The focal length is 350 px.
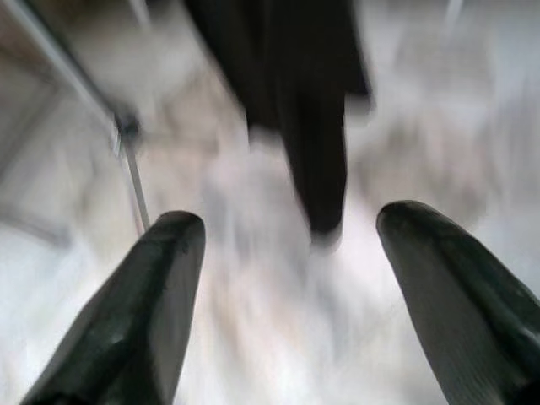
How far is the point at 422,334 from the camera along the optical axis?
0.082m

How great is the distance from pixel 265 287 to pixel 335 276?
149 mm

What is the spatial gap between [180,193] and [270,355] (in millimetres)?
430

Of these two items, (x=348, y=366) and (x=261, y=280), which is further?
(x=261, y=280)

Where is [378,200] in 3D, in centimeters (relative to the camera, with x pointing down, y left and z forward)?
(-0.6, -23.8, 78.8)

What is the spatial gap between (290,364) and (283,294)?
5.34 inches

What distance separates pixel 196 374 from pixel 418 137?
2.393 ft

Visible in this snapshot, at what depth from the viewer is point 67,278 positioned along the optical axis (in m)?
0.791

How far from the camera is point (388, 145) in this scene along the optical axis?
0.843m

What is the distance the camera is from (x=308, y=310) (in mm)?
696

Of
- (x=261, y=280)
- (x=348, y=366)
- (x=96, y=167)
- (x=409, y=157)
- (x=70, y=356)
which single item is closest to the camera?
(x=70, y=356)

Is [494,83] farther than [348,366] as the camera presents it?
Yes

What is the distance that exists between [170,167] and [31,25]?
0.478m

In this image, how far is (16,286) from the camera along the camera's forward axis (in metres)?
0.802

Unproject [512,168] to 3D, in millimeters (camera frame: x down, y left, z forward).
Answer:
(-79, -544, 783)

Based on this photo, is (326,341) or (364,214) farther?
(364,214)

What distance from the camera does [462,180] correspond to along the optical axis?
78.5cm

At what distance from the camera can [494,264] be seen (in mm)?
66

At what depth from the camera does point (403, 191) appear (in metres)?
0.790

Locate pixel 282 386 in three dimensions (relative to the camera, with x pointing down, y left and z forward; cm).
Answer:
(34.1, -1.4, 63.8)

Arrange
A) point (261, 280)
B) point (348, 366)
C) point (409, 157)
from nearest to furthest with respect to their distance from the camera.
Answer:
point (348, 366), point (261, 280), point (409, 157)

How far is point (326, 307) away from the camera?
0.694 meters
